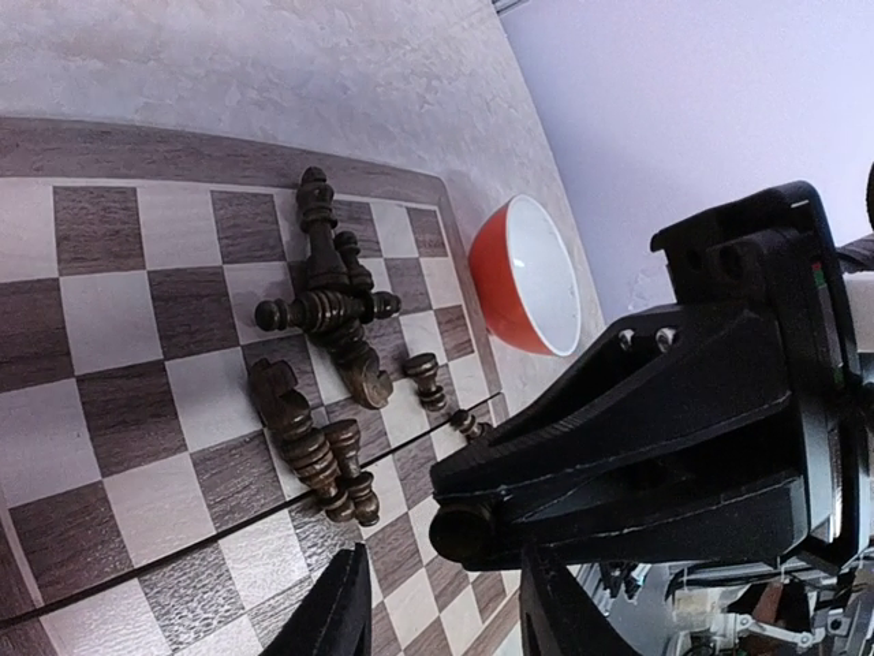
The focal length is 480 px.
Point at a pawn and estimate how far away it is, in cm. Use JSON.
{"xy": [419, 368], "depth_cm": 22.2}
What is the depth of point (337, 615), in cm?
6.7
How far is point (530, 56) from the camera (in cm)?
68.5
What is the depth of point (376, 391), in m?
0.195
